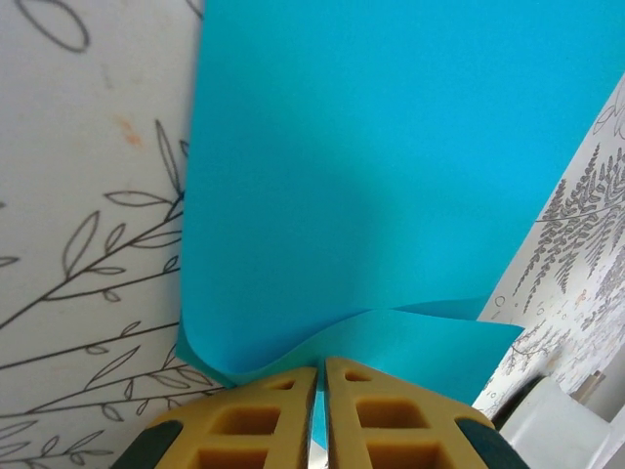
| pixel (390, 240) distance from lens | 85 millimetres |
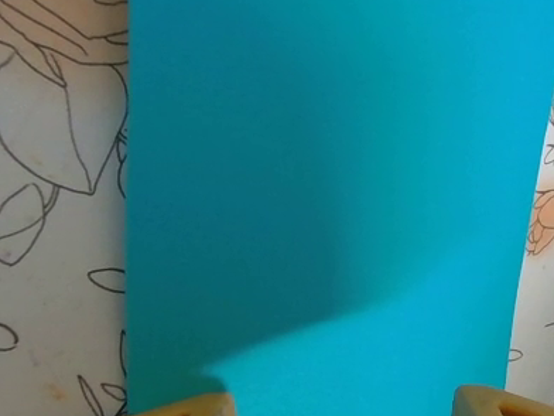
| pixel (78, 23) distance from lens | 67 millimetres |
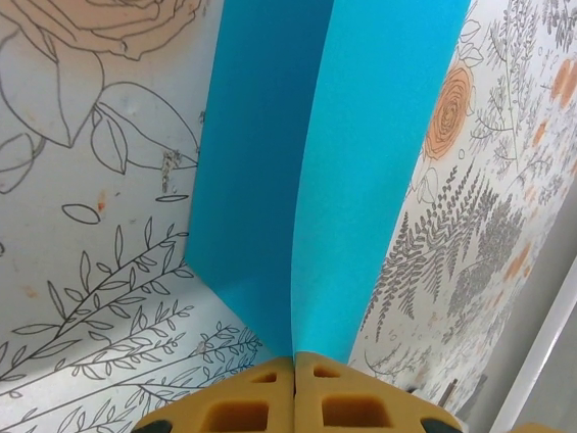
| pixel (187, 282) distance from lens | 100 millimetres |
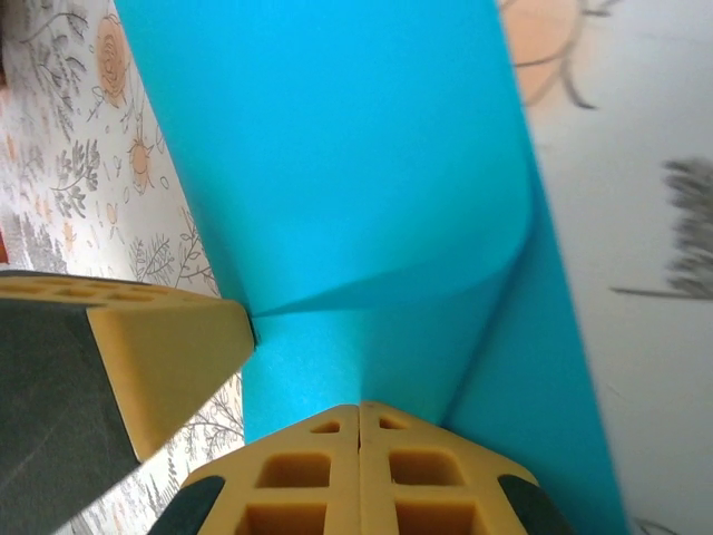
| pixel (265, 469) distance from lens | 69 millimetres |
